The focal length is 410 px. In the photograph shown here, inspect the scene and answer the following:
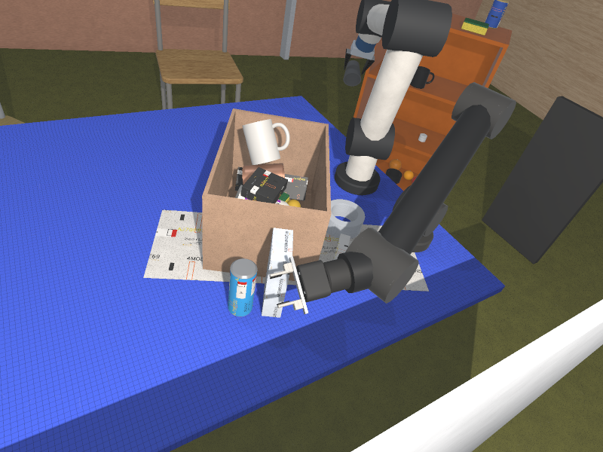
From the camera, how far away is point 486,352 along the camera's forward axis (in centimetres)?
173.5

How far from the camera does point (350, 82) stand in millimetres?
1608

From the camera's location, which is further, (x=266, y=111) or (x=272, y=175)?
(x=266, y=111)

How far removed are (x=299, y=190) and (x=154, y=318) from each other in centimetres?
50.1

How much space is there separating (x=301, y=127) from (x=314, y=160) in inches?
4.31

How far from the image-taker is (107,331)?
79.9 centimetres

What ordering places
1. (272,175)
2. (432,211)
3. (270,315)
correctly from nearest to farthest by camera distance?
(432,211)
(270,315)
(272,175)

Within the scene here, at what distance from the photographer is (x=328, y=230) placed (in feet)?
3.618

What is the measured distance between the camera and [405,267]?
2.300 feet

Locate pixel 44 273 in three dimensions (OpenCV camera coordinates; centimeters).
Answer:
(-55.4, 10.1, 87.4)

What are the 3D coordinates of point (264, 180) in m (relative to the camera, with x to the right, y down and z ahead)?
(-0.083, -0.104, 0.926)

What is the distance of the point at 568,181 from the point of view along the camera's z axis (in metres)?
1.951

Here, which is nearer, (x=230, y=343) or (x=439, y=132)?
(x=230, y=343)

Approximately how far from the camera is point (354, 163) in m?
1.230

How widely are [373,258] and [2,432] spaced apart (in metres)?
0.664

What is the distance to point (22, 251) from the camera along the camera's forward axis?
90.5 cm

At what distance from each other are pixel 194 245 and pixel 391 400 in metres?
0.990
